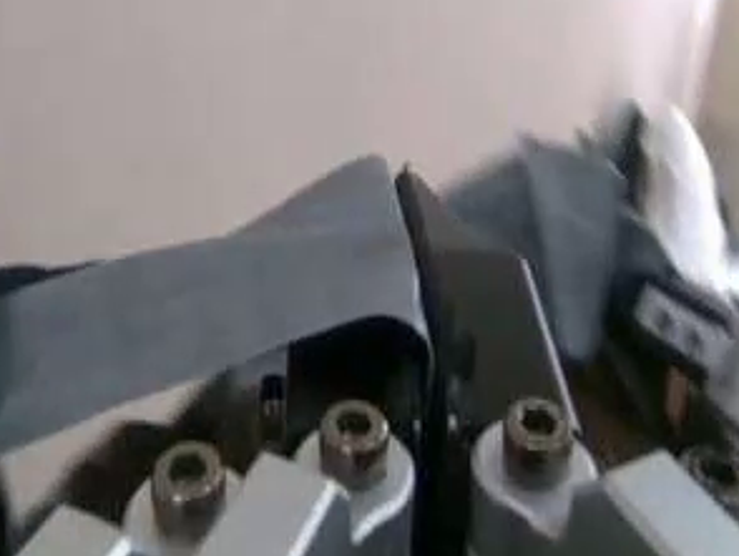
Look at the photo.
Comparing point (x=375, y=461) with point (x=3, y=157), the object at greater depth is point (x=3, y=157).
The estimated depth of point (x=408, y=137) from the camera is 883 millimetres.
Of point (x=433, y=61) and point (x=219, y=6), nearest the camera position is point (x=219, y=6).
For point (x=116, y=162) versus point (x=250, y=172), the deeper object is point (x=250, y=172).
